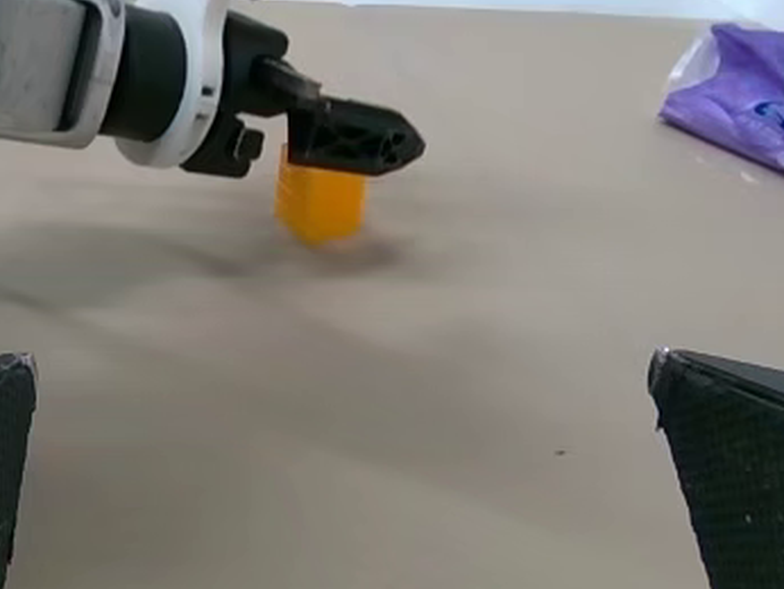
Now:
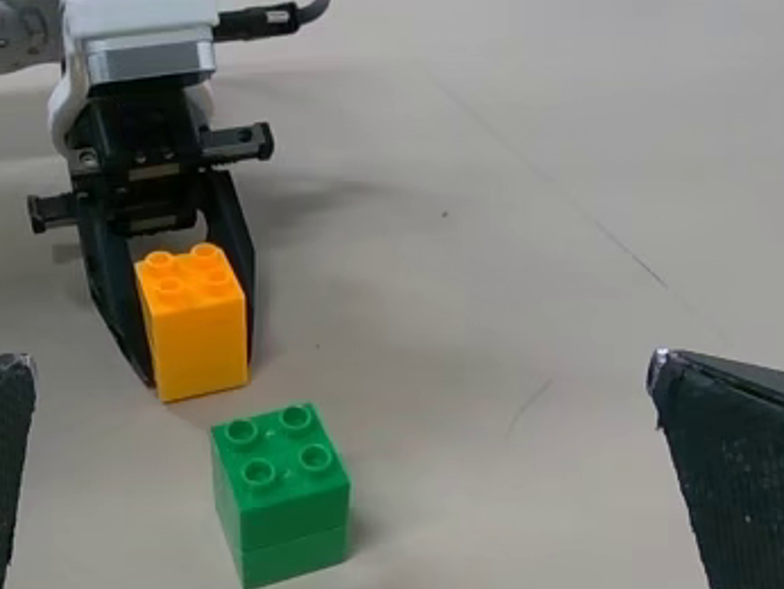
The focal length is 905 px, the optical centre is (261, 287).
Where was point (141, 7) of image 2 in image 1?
moved
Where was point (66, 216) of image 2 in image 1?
moved
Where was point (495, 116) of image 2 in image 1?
[628, 334]
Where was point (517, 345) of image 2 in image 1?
out of view
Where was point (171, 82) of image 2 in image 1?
moved
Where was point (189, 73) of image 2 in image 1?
moved
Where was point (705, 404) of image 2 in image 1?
on the gripper
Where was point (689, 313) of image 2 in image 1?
out of view
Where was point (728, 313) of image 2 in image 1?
out of view
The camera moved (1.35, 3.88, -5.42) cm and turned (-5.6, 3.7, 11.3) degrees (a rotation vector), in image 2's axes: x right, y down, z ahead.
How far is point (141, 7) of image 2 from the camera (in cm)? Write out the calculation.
Same point in image 1: it moved, so can't triangulate
Depth ≈ 28.4 cm
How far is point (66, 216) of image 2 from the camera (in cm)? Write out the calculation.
Same point in image 1: it moved, so can't triangulate
Depth ≈ 34.0 cm
